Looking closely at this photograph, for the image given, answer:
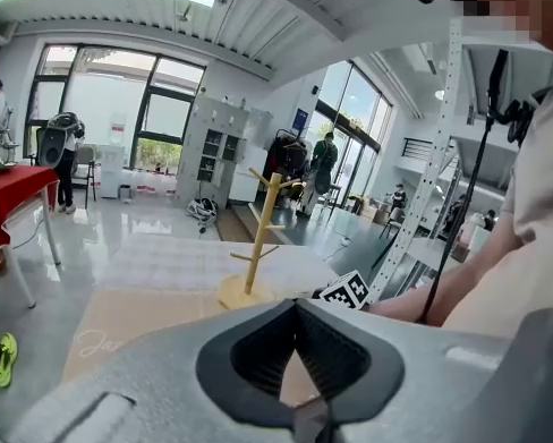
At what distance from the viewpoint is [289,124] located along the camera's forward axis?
10.899ft

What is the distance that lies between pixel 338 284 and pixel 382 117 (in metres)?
5.799

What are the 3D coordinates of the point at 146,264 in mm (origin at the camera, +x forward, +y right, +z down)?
(454, -391, 129)

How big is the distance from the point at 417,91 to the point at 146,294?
6.648m

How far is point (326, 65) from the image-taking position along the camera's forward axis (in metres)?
1.689

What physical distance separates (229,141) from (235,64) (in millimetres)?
1474

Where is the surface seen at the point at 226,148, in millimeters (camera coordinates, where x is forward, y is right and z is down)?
(2734, -866, -1210)

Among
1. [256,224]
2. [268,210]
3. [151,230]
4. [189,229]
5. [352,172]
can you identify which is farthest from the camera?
[352,172]

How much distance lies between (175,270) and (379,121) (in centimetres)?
579.7

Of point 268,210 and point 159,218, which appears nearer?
point 268,210

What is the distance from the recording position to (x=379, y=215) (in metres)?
4.059

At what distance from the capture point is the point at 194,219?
2520 mm

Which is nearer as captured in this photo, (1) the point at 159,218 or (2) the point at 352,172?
(1) the point at 159,218

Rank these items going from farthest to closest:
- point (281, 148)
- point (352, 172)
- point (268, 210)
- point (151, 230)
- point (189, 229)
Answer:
point (352, 172) > point (281, 148) > point (189, 229) > point (151, 230) > point (268, 210)

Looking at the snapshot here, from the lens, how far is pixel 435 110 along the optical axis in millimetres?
3135

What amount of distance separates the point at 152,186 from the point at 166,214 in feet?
2.391

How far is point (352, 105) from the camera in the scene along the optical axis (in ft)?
12.369

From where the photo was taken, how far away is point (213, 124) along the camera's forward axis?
2.475 metres

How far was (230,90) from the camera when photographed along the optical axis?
2599 mm

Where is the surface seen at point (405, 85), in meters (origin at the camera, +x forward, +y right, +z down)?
(3.226, 3.526, -3.894)

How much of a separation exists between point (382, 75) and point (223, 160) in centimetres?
482.5

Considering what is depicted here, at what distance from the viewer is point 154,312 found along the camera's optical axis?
329 millimetres

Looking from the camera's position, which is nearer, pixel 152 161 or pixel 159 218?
pixel 159 218
